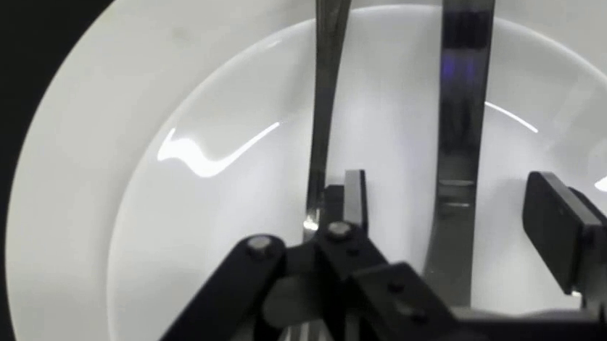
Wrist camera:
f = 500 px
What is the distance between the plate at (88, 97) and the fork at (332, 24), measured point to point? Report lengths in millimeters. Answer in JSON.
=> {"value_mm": 82}
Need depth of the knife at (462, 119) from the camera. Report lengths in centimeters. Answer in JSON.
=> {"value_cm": 15.3}
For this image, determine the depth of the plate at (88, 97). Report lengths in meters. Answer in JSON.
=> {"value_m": 0.165}
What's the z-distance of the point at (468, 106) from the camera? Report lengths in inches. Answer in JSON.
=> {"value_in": 5.9}
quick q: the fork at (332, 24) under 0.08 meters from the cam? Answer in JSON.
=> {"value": false}
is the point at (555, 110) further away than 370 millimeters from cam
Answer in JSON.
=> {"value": false}
